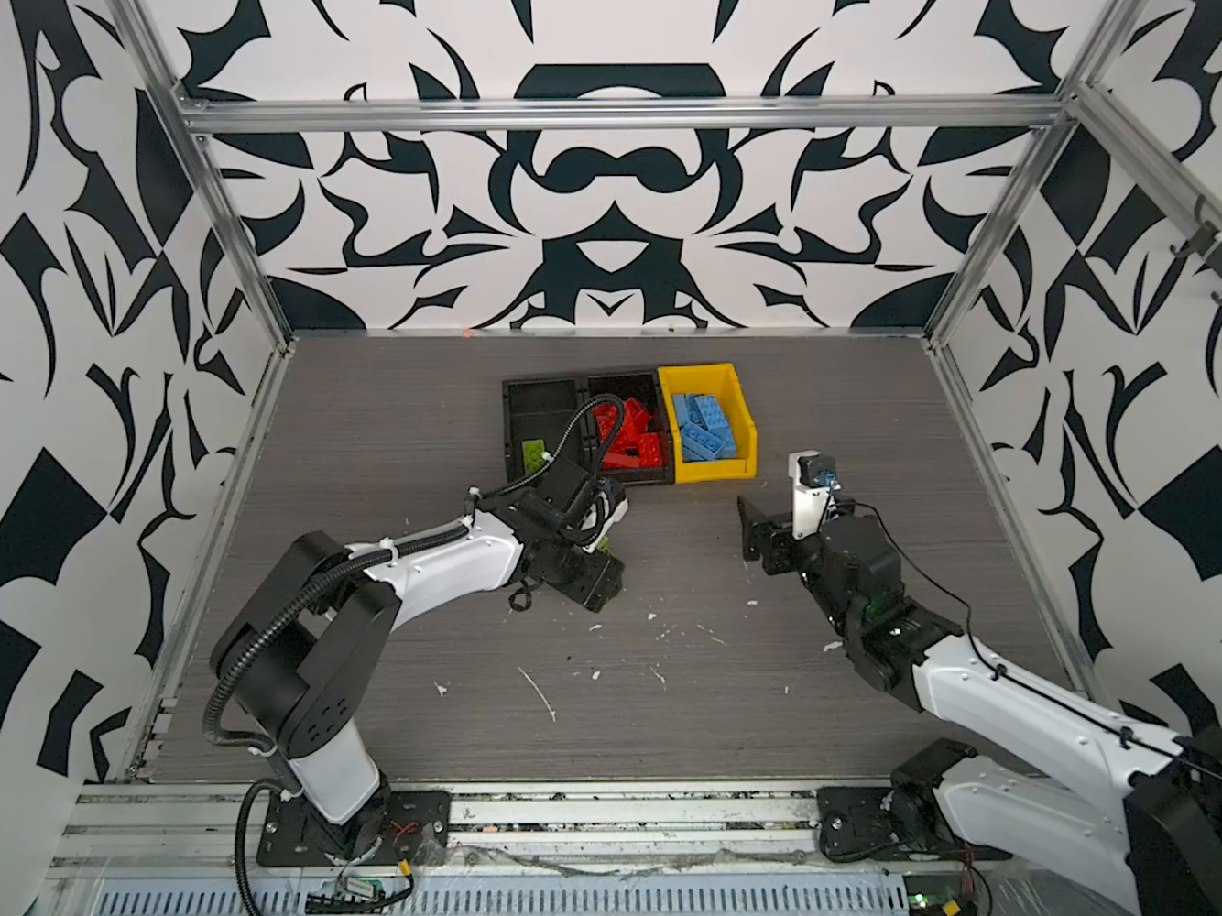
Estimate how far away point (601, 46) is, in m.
0.90
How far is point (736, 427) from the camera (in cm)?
105.7
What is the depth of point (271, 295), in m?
1.21
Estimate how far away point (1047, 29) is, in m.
0.89
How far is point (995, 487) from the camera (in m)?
1.10
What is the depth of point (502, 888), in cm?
72.2
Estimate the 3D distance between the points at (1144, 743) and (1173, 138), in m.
0.70
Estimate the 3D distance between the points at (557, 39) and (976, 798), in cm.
94.4
